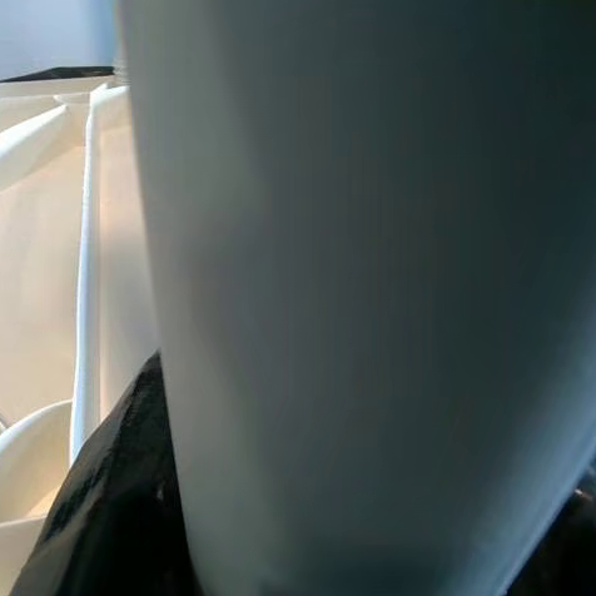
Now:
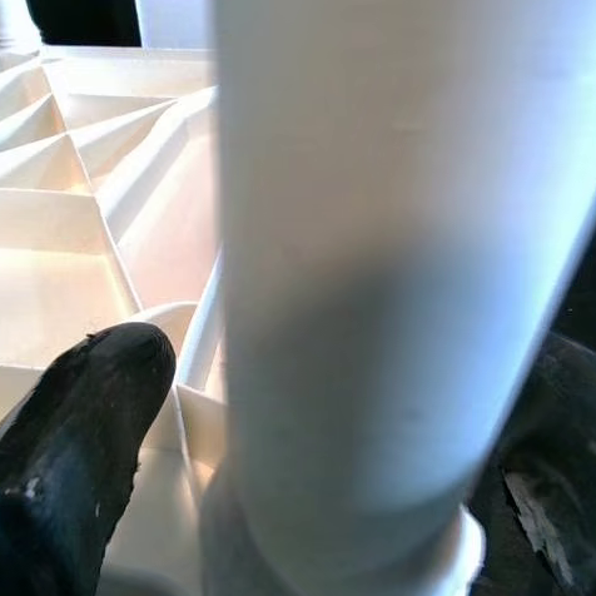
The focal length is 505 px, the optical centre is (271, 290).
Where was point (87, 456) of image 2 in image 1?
on the gripper
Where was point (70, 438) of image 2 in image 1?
on the gripper
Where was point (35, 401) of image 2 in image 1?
on the gripper
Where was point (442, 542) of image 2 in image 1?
out of view
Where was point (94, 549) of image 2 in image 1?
on the gripper
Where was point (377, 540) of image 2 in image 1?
out of view
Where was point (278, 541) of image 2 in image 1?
out of view
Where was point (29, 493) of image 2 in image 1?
out of view
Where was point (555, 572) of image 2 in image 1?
on the gripper
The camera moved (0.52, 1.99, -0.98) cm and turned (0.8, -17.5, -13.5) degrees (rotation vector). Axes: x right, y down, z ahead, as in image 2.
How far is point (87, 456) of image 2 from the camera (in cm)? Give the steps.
In image 1: it moves with the camera, so can't triangulate
Estimated depth ≈ 6.7 cm
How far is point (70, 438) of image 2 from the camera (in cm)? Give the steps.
In image 1: it moves with the camera, so can't triangulate
Estimated depth ≈ 6.4 cm
